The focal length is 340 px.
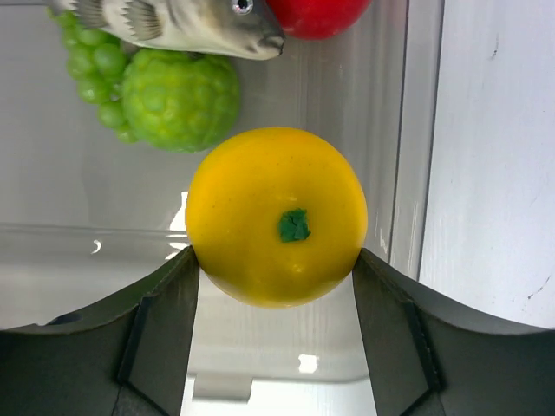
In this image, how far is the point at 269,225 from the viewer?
119 millimetres

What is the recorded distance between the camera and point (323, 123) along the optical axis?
260 mm

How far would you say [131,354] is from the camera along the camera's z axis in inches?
2.99

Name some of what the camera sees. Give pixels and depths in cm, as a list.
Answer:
- yellow fruit (276, 217): 11.9 cm
- grey fish (182, 22): 17.2 cm

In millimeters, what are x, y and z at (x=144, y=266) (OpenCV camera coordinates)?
(-117, 47, 289)

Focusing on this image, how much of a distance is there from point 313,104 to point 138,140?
0.438 feet

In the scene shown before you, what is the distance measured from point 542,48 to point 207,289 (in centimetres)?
31.5

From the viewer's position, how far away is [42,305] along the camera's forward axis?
0.991ft

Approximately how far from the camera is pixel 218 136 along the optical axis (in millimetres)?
224

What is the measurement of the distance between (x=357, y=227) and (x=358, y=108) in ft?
0.514

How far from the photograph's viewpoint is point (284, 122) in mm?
263

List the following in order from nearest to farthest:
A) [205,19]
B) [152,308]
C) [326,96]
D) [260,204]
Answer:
[152,308] < [260,204] < [205,19] < [326,96]

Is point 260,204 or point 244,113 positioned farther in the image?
point 244,113

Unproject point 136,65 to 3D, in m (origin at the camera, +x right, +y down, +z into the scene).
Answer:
(-0.086, -0.088, 0.201)

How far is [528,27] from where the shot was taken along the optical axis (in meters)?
0.241

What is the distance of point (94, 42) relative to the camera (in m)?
0.216

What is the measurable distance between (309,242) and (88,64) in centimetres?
20.2

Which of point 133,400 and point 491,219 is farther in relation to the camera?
point 491,219
